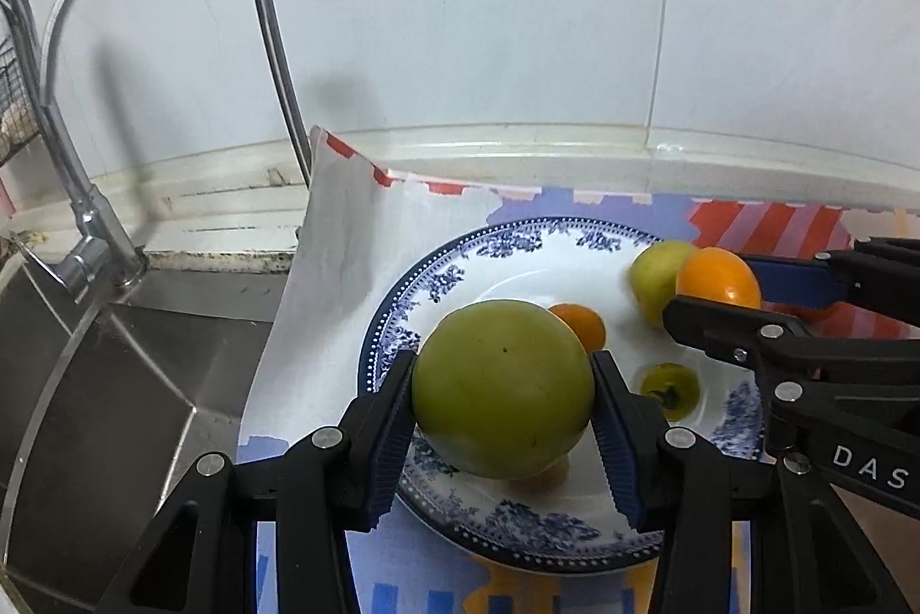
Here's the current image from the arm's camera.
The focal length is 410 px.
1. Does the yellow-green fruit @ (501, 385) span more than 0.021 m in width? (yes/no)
yes
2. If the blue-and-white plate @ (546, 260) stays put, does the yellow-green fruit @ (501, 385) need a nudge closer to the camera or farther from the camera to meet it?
farther
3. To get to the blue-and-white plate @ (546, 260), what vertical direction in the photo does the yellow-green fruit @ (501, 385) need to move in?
up
